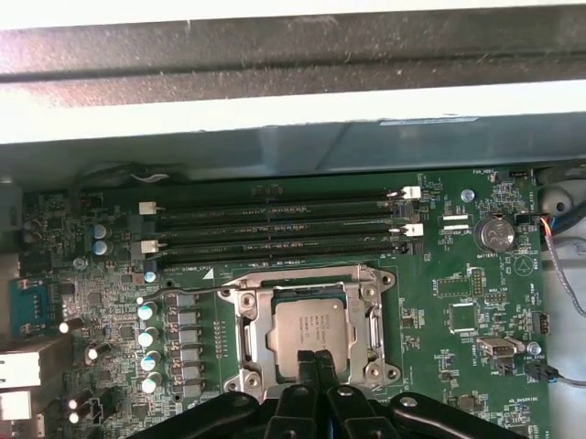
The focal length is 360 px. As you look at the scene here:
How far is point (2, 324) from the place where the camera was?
18.8cm

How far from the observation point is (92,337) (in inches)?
8.14

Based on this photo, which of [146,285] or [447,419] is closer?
[447,419]

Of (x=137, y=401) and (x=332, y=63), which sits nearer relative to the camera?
(x=332, y=63)

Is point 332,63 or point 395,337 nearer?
point 332,63

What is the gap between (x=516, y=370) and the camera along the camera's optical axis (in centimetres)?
21.7

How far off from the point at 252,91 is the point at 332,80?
14mm

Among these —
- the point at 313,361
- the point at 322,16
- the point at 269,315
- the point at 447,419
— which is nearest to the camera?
the point at 322,16

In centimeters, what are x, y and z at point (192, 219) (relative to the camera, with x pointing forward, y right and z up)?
(20.7, -5.7, 0.2)

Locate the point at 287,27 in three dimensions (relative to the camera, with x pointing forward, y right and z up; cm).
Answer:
(6.0, -0.1, 3.3)

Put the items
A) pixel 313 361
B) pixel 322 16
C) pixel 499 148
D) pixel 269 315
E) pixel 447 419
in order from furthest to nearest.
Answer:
pixel 269 315 > pixel 499 148 > pixel 313 361 > pixel 447 419 > pixel 322 16

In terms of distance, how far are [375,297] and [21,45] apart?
0.619 ft

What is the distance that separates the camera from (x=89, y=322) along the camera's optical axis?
20.7 centimetres

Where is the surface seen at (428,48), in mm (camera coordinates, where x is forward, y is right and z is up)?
(62, 23, 30)

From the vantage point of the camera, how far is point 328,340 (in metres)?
0.20

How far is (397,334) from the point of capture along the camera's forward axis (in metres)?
0.21

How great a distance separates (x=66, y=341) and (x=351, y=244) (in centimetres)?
17.0

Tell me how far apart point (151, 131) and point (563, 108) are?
0.241 ft

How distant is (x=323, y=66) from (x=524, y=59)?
0.04m

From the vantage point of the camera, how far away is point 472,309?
21.6cm

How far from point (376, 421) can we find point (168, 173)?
15.5cm

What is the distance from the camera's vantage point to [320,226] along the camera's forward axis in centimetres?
21.0

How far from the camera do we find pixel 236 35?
6.0 cm
